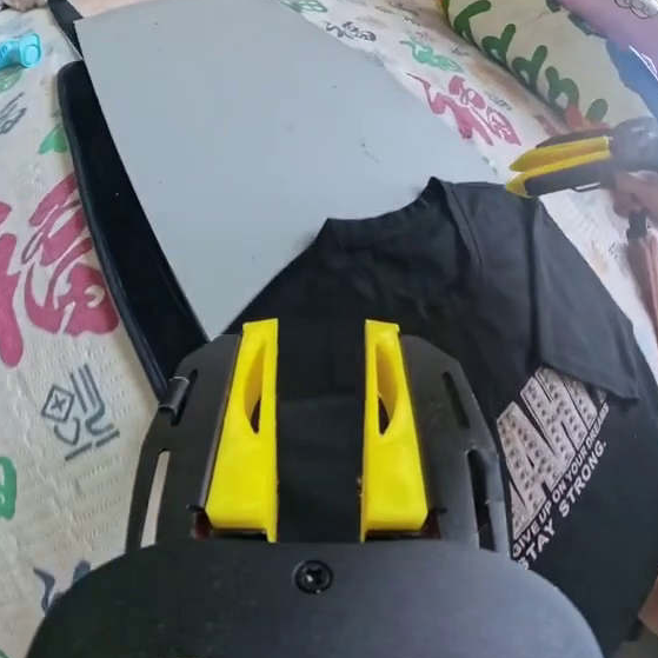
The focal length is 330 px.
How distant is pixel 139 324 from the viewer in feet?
0.951

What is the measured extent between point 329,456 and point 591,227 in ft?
2.460

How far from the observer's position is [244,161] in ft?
1.272

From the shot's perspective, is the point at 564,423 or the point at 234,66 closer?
the point at 564,423

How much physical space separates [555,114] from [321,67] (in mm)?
871

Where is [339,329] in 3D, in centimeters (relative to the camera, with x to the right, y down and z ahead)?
(1.1, 0.0, 33.3)

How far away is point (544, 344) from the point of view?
1.275 feet

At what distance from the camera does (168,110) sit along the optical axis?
396 millimetres

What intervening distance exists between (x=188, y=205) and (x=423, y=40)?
955 mm

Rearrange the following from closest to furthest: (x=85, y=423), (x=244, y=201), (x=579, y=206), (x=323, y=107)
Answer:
(x=85, y=423)
(x=244, y=201)
(x=323, y=107)
(x=579, y=206)

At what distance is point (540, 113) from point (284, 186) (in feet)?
3.178

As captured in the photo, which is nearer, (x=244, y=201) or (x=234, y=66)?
(x=244, y=201)

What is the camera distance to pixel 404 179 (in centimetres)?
44.4

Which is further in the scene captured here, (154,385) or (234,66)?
(234,66)

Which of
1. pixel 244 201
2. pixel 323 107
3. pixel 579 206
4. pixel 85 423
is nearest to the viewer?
pixel 85 423

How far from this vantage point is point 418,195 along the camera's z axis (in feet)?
1.433

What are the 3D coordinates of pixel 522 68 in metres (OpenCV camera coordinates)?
(0.680, -0.895, 0.806)

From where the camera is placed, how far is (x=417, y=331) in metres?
0.352

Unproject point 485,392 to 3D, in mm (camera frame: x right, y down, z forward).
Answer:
(180, 74, 351)

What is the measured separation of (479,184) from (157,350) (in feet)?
1.721

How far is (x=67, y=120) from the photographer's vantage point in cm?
35.3

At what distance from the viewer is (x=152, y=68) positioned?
42.8cm

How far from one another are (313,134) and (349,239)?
0.203 m
